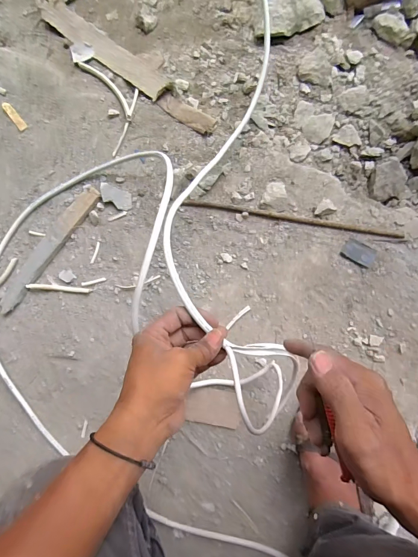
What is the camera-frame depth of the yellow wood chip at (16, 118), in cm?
60.0
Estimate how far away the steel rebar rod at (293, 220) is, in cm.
54.3
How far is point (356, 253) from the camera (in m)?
0.519
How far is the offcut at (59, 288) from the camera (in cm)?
57.7
